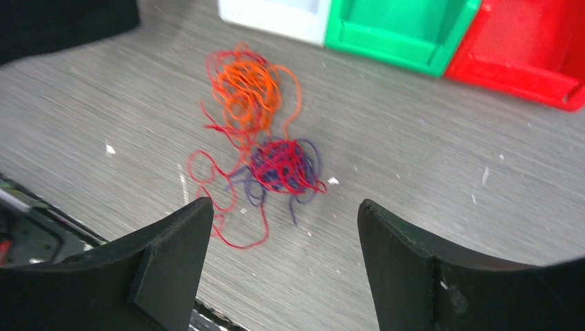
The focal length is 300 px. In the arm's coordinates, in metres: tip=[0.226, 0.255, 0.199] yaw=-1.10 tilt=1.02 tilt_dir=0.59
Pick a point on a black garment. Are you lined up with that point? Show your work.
Black garment: at (45, 25)
Going straight down, the gripper lands at: (316, 208)
Offset right in the image ≈ -0.212 m
Offset up in the image ≈ 0.150 m
Image right, in the arm's axes = (cos(yaw), sin(yaw)) = (cos(-1.10), sin(-1.10)) = (0.454, -0.891)
Image up, in the arm's axes = (-sin(yaw), cos(yaw)) = (0.891, 0.454)
Move = offset right × image right + offset up × image up = -0.212 × (0.454, -0.891) + 0.150 × (0.891, 0.454) = (0.037, 0.257) m
New position = tip + move = (0.226, 0.255) + (0.037, 0.257) = (0.263, 0.512) m
Length of the move = √(0.037² + 0.257²) = 0.260 m
Lined up (within 0.02 m)? 0.260 ≥ 0.02, so no
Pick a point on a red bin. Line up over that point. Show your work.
Red bin: at (504, 65)
Going straight down, the gripper lands at: (316, 208)
Offset right in the image ≈ 0.174 m
Offset up in the image ≈ 0.124 m
Image right, in the arm's axes = (cos(yaw), sin(yaw)) = (cos(-1.10), sin(-1.10)) = (0.454, -0.891)
Image up, in the arm's axes = (-sin(yaw), cos(yaw)) = (0.891, 0.454)
Move = offset right × image right + offset up × image up = 0.174 × (0.454, -0.891) + 0.124 × (0.891, 0.454) = (0.189, -0.099) m
New position = tip + move = (0.226, 0.255) + (0.189, -0.099) = (0.415, 0.156) m
Length of the move = √(0.189² + (-0.099)²) = 0.213 m
Lined up before moving (within 0.02 m)? 0.213 ≥ 0.02, so no
